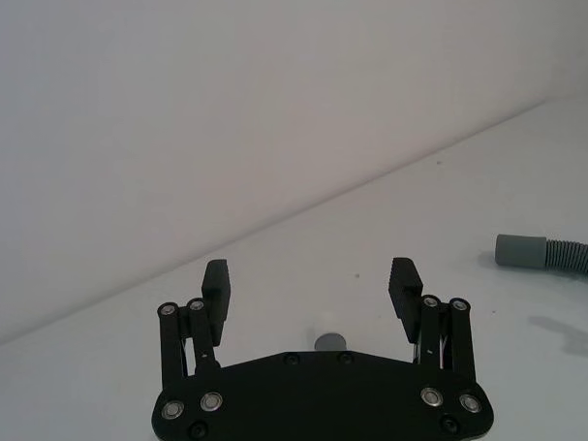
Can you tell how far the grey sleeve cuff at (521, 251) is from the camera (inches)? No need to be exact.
Somewhere near 14 inches.
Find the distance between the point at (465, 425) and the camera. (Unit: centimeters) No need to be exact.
It's 9 centimeters away.
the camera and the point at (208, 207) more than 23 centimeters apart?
Yep
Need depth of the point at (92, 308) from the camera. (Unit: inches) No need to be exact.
17 inches or so.
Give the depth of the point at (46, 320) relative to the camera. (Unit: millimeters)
Its depth is about 418 millimeters.
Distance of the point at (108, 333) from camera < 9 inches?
Nope
